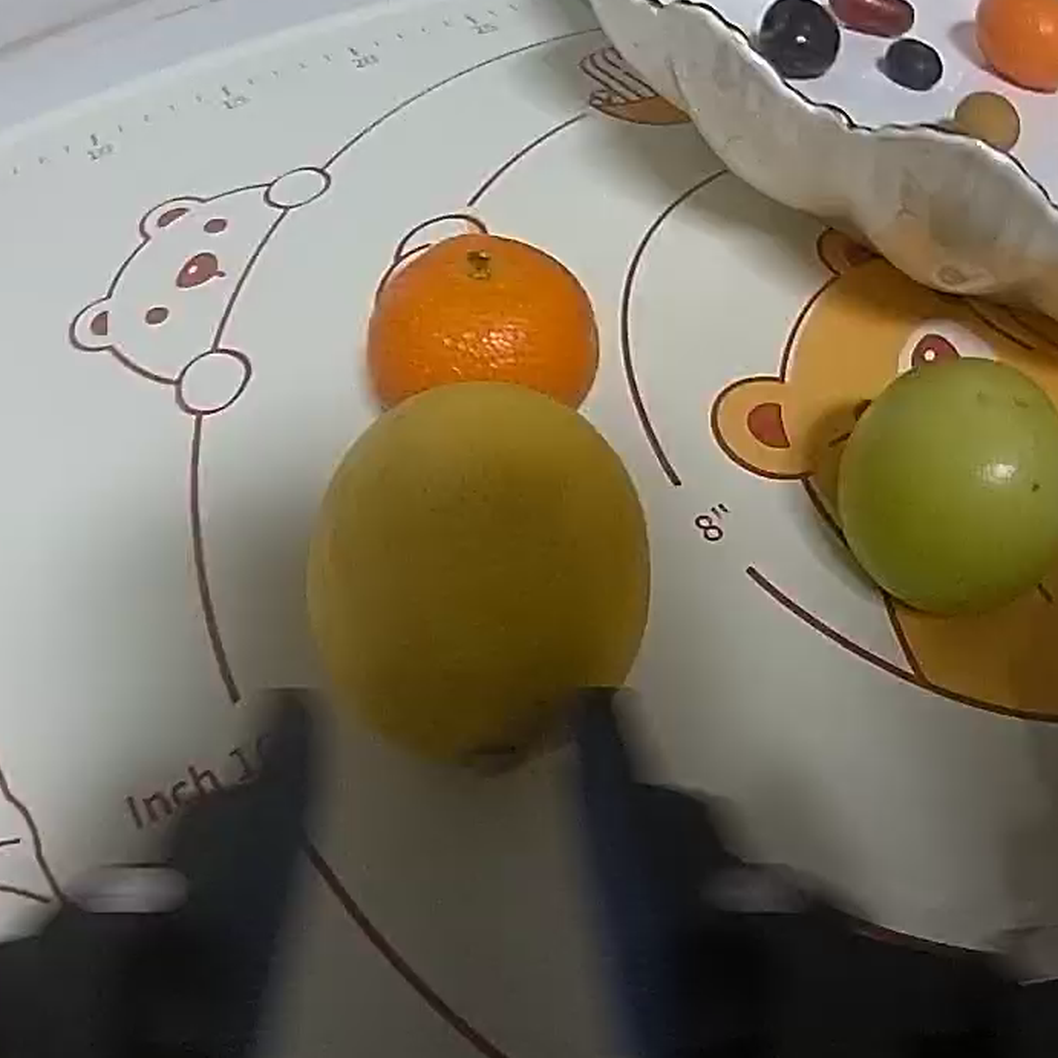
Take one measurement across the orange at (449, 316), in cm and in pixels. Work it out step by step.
Actual size ≈ 4.5 cm
Edge pixels: (369, 316), (594, 316)
Size in pixels = 594 - 369 = 225 px
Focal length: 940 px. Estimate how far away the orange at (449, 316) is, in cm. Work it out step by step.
Depth = focal length × actual size / size in pixels = 940 × 4.5 / 225 = 18.8 cm
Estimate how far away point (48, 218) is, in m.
0.266
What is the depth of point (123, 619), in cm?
17.9
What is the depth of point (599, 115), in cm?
28.1
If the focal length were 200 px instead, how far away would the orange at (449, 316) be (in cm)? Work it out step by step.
Depth = focal length × actual size / size in pixels = 200 × 4.5 / 225 = 4.0 cm
